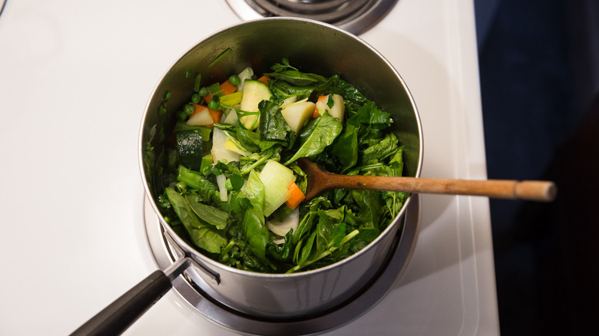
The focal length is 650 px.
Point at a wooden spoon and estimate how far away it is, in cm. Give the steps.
Position in the image: (426, 185)
Opposite edges: (309, 178), (555, 192)
Size in pixels = sqrt((555 - 309)**2 + (192 - 178)**2) = 246 px
Real size ~ 15.6 cm
Depth = focal length * real size / size in pixels = 650 * 15.6 / 246 = 41.2 cm
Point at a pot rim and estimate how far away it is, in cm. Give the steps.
Position in the image: (259, 275)
Opposite edges: (151, 201), (416, 109)
Size in pixels = sqrt((416 - 151)**2 + (201 - 109)**2) = 281 px
Real size ~ 18.4 cm
Depth = focal length * real size / size in pixels = 650 * 18.4 / 281 = 42.6 cm
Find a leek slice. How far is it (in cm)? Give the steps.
Position in the image: (276, 185)
Opposite edges: (269, 215), (279, 163)
Size in pixels = sqrt((279 - 269)**2 + (215 - 163)**2) = 53 px
Real size ~ 4.1 cm
Depth = focal length * real size / size in pixels = 650 * 4.1 / 53 = 50.3 cm
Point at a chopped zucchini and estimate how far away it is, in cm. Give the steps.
Position in the image: (190, 149)
Opposite edges: (187, 130), (192, 169)
Size in pixels = sqrt((192 - 187)**2 + (169 - 130)**2) = 39 px
Real size ~ 3.3 cm
Depth = focal length * real size / size in pixels = 650 * 3.3 / 39 = 55.0 cm
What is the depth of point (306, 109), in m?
0.534
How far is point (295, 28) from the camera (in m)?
0.514
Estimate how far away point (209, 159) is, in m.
0.542
